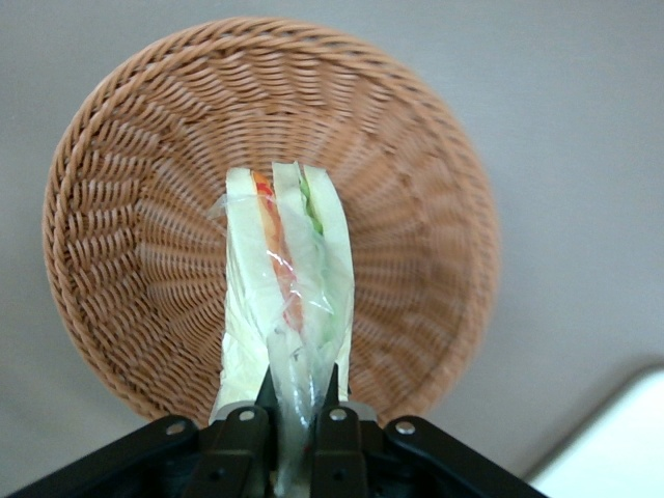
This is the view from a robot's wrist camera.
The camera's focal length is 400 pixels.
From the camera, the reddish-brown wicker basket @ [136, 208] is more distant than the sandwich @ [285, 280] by 14 centimeters.
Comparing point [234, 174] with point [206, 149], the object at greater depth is point [206, 149].
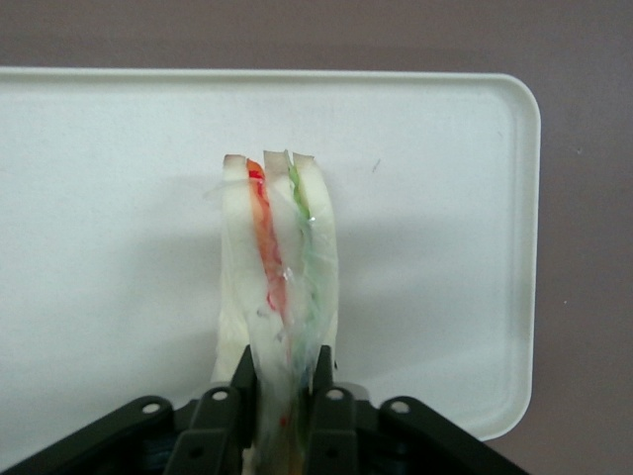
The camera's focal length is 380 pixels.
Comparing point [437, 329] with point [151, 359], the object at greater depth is point [437, 329].
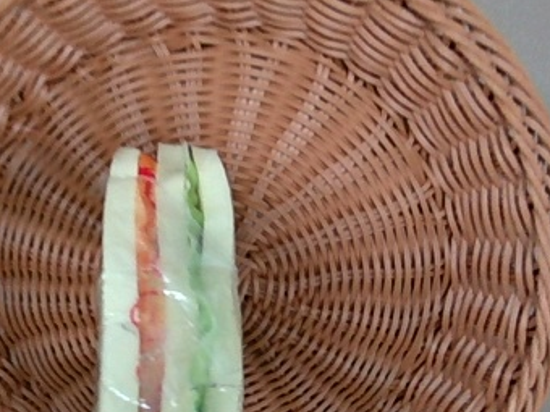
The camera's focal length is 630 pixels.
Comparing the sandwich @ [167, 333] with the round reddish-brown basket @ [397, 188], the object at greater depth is the round reddish-brown basket.
